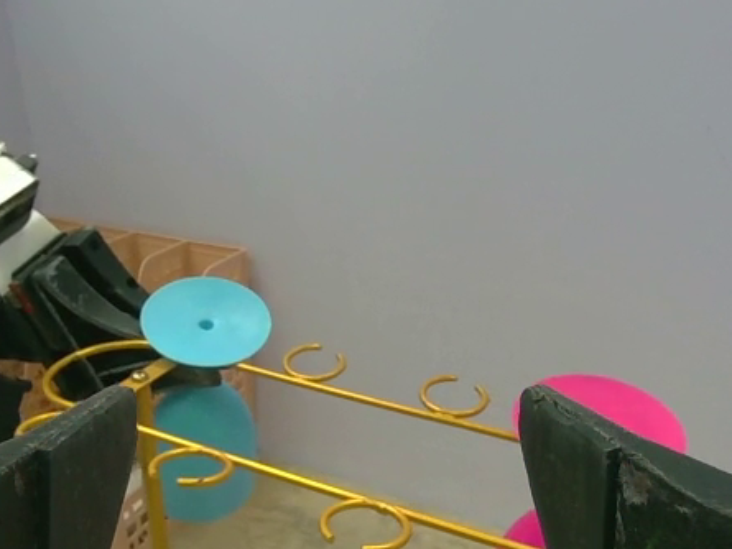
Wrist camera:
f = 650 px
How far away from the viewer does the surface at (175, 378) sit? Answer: 0.361 meters
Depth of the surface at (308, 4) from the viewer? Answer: 0.634 meters
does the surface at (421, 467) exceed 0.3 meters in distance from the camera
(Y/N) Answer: Y
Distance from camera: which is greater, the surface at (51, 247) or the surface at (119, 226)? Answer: the surface at (119, 226)
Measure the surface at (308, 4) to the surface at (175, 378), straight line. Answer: 0.421 meters
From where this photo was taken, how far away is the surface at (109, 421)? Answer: 0.127 meters
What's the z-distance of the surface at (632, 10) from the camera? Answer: 0.531 meters
